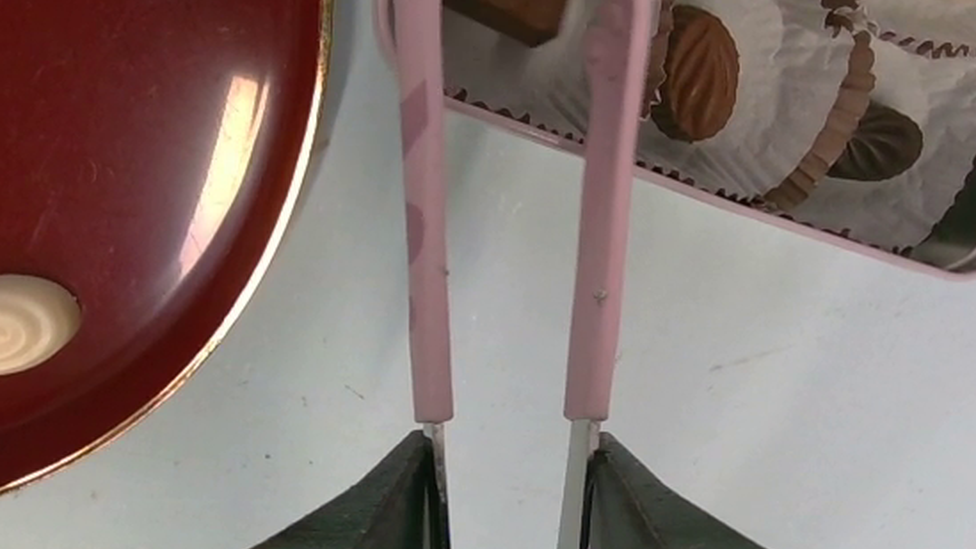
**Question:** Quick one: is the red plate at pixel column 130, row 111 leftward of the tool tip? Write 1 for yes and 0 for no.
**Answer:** 1

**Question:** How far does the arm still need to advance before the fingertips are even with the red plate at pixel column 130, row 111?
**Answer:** Close to 8.5 centimeters.

